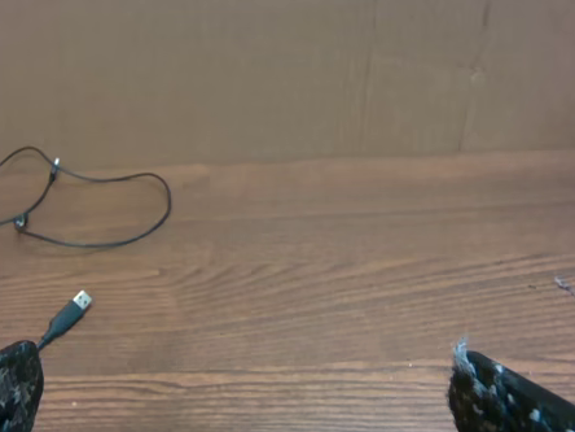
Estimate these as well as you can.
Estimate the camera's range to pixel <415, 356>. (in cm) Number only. 31
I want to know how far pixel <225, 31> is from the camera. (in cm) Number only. 53
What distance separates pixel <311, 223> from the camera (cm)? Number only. 47
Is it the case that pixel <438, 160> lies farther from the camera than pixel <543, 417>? Yep
